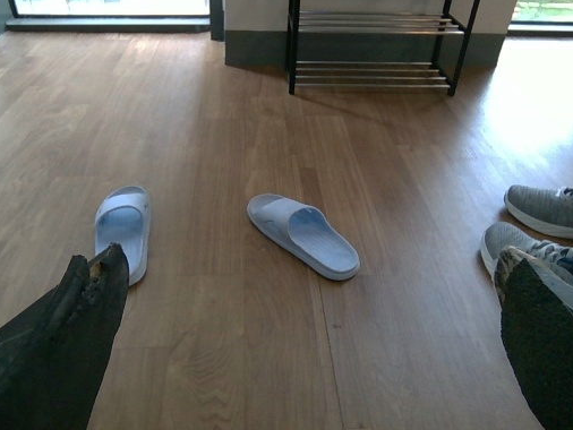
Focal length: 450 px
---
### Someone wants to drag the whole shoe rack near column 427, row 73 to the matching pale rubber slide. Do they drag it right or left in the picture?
left

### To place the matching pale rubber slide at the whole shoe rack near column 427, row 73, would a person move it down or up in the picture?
up

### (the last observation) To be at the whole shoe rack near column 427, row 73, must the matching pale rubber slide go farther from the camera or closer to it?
farther

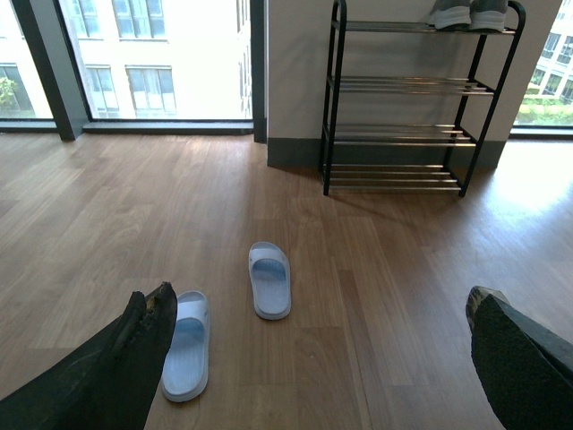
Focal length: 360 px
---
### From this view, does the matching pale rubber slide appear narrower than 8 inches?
yes

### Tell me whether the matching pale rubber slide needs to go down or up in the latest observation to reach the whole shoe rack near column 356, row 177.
up

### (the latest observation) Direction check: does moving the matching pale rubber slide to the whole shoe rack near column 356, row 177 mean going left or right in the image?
right

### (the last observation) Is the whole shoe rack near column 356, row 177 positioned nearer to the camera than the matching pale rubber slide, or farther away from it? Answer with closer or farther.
farther

